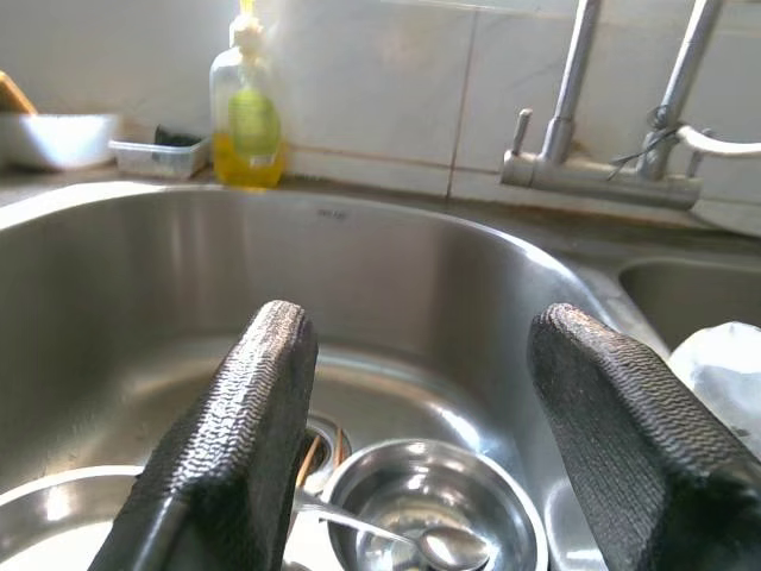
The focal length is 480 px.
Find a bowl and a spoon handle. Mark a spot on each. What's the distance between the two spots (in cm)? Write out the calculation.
Bowl: pixel (41, 142), depth ≈ 45.9 cm
Spoon handle: pixel (334, 516), depth ≈ 34.7 cm
Gap across the image ≈ 42.5 cm
Depth gap = 45.9 - 34.7 = 11.2 cm
Straight-line distance = sqrt(gap across the image^2 + depth gap^2) = sqrt(42.5^2 + 11.2^2) = 44.0 cm
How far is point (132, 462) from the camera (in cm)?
41.8
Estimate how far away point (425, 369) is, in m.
0.516
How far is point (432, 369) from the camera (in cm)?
51.1
